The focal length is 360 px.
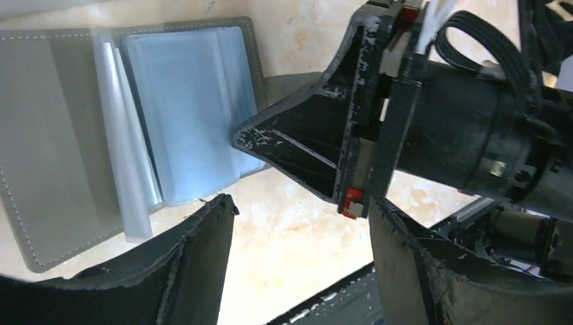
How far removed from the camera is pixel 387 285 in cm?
11.7

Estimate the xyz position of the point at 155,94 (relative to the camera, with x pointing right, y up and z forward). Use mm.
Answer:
(-71, 37, 199)

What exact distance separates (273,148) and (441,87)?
10.0 cm

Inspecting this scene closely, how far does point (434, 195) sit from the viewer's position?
398 mm

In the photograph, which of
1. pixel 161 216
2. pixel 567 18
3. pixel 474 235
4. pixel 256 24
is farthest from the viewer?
pixel 567 18

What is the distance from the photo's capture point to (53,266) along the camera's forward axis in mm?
194

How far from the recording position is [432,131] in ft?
0.51

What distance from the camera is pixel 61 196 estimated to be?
0.632ft

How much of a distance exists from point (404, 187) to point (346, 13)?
7.03 inches

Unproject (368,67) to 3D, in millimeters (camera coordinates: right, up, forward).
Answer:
(34, 40, 151)

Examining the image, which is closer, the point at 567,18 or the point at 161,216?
the point at 161,216

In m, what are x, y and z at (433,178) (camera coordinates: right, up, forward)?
(0.071, -0.007, 0.171)

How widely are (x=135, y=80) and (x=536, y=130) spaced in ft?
0.63

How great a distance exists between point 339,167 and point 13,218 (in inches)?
6.41

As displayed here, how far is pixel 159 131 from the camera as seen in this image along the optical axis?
20.3 cm

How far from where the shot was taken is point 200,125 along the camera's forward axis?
0.22 metres

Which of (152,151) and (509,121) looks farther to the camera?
(152,151)

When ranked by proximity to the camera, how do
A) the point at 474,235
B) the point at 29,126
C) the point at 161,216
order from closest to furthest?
the point at 29,126 → the point at 161,216 → the point at 474,235

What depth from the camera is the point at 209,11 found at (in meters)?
0.23

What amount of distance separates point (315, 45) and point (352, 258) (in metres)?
0.19

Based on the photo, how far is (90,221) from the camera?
0.663 ft

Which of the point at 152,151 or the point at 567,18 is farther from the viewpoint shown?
the point at 567,18

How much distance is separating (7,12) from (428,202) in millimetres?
379
